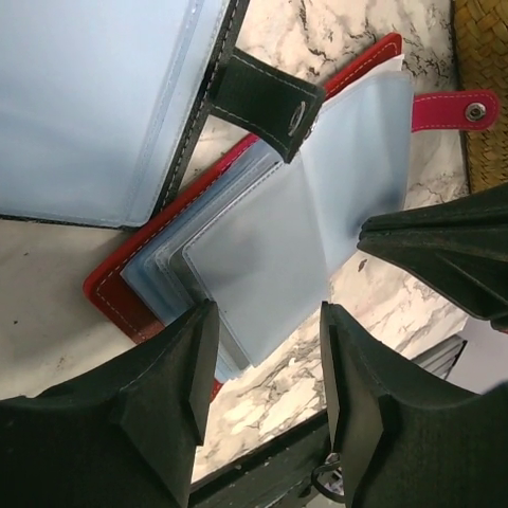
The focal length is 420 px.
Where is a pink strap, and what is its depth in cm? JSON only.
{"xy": [442, 110], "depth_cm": 21.0}
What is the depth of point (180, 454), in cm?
10.2
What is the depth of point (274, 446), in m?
0.33
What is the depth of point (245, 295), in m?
0.17
